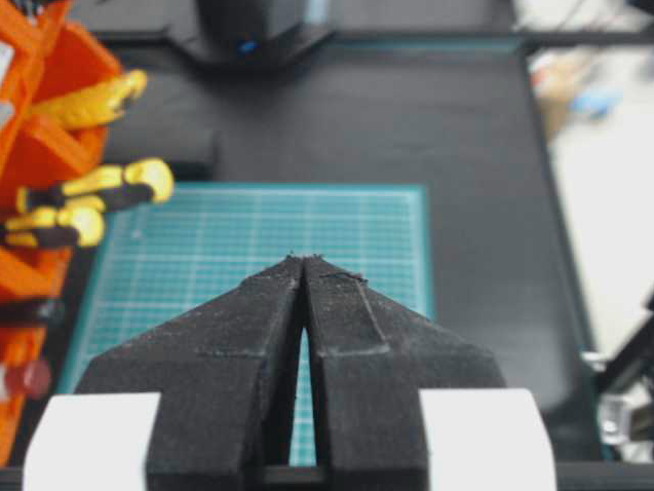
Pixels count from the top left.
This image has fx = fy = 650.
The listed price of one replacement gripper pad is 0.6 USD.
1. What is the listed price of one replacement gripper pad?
0.6 USD
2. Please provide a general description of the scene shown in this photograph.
The view looks down past two dark gripper fingers, each with a white patch at its base, towards a dark work surface. A green mat marked with a white grid lies on the surface. To the left, an orange holder contains several items, including some with yellow and black handles.
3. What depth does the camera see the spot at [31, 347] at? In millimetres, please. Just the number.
362
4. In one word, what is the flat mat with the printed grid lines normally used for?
Cutting
